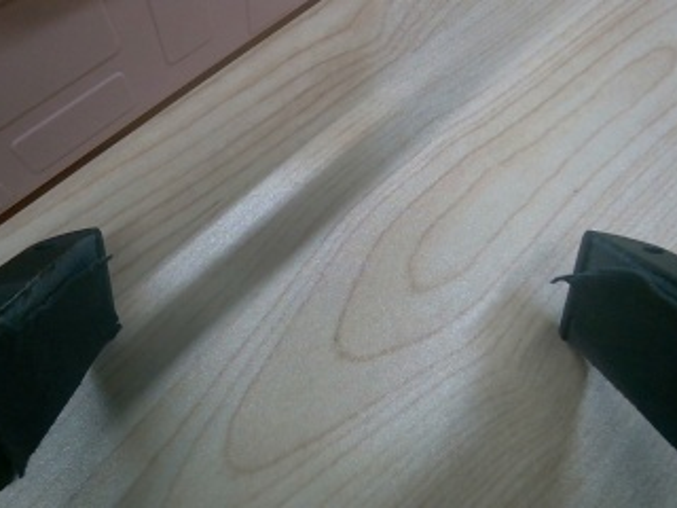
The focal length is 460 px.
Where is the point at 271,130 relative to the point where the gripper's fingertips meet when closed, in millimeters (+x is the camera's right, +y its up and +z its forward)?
(-18, 37, 0)

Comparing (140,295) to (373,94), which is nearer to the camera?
(140,295)

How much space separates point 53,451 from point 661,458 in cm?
11.5

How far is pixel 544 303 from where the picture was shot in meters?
0.102

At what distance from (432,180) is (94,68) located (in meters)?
0.077

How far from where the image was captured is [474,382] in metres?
0.094

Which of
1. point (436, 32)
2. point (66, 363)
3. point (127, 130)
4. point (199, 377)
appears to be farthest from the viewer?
point (436, 32)

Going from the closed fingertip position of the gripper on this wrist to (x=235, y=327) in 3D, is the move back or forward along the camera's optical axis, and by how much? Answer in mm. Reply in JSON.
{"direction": "back", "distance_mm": 19}

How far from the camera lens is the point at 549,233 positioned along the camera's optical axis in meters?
0.108

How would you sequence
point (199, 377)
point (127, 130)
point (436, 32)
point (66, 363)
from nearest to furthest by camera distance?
point (66, 363), point (199, 377), point (127, 130), point (436, 32)

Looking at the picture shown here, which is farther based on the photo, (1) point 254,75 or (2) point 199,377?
(1) point 254,75

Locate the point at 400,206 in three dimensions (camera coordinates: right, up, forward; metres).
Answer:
(0.014, 0.011, 0.108)

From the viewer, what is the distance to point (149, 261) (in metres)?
0.097

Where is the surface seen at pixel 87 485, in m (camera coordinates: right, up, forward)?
(-0.046, -0.043, 0.080)

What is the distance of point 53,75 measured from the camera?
81 mm

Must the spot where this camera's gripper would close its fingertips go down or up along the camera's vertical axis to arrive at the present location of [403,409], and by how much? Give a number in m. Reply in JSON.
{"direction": "down", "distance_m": 0.024}

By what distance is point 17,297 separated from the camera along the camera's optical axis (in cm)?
5.8

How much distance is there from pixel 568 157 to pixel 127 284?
10.8 cm

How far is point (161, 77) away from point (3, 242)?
0.052 m

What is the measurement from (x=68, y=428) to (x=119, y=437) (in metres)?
0.010

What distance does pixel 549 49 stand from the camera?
13.1cm

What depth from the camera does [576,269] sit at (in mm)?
86

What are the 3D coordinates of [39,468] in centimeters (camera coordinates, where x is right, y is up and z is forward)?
(-5.6, -4.0, 8.0)

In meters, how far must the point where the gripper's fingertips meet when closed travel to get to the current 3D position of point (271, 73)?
0.058

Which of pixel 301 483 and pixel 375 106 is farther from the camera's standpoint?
pixel 375 106

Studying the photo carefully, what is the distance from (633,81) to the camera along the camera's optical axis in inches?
5.07

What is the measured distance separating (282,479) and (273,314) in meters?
0.031
